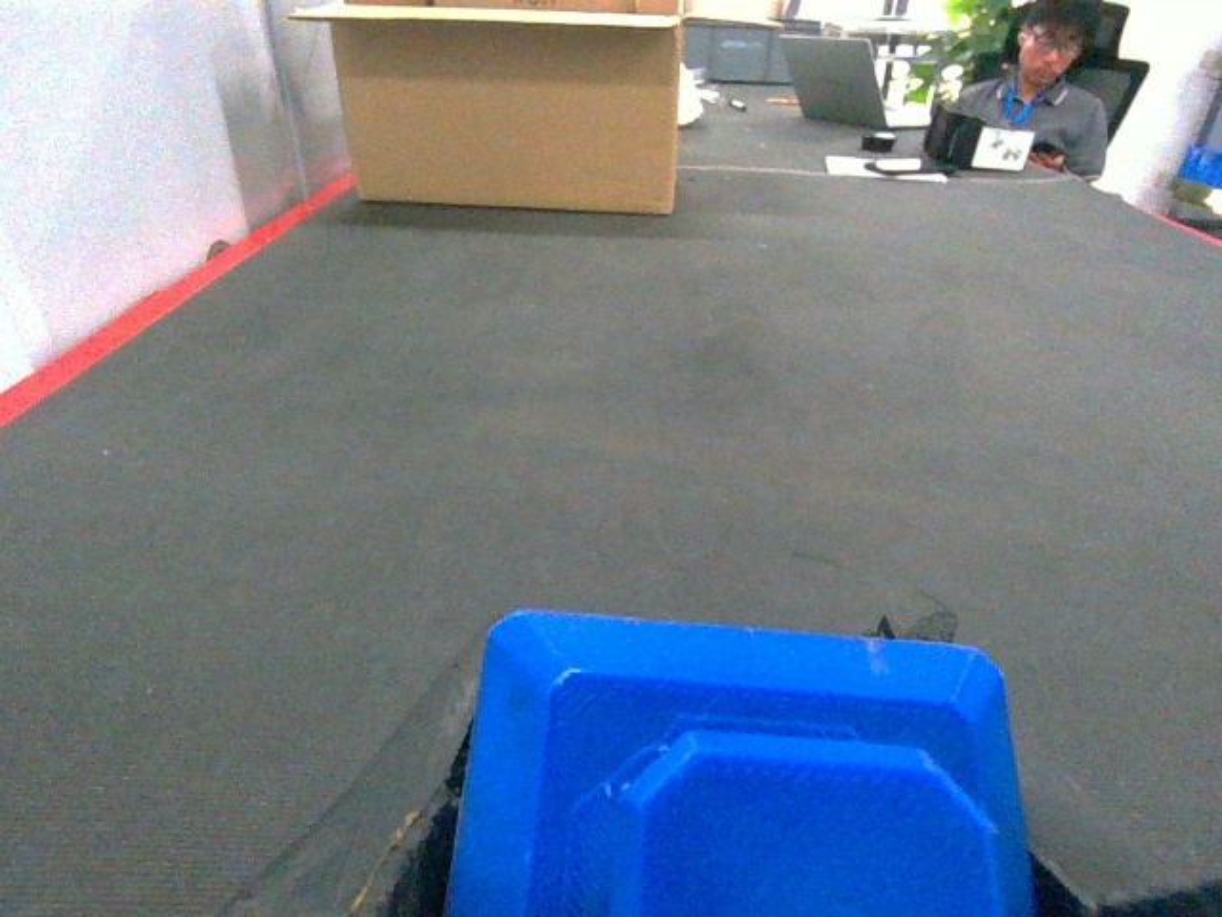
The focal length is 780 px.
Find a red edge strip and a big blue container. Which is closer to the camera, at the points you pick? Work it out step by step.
Red edge strip: at (155, 306), depth ≈ 80.2 cm
Big blue container: at (663, 768), depth ≈ 6.0 cm
Comparison: 6.0 < 80.2
Closer: big blue container
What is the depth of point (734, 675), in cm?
6.5
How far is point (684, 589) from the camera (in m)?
0.427
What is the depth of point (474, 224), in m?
1.049
